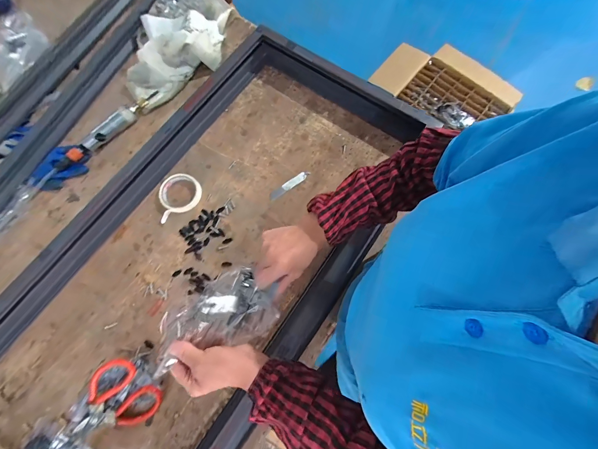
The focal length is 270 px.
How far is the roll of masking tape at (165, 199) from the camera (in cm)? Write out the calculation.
Edges: (194, 177), (161, 223)
Actual size across the view ~ 13.3 cm
Apparent size = sqrt((194 - 161)**2 + (223 - 177)**2) = 57 px
Depth = focal length * actual size / apparent size = 270 * 13.3 / 57 = 63.0 cm
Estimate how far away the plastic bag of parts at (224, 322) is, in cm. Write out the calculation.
Edges: (154, 376), (276, 284)
Actual size across the view ~ 23.1 cm
Apparent size = sqrt((276 - 154)**2 + (376 - 284)**2) = 153 px
Depth = focal length * actual size / apparent size = 270 * 23.1 / 153 = 40.8 cm
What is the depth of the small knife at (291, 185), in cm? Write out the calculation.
Edges: (270, 198), (309, 172)
Actual size across the view ~ 11.3 cm
Apparent size = sqrt((309 - 270)**2 + (198 - 172)**2) = 47 px
Depth = focal length * actual size / apparent size = 270 * 11.3 / 47 = 64.9 cm
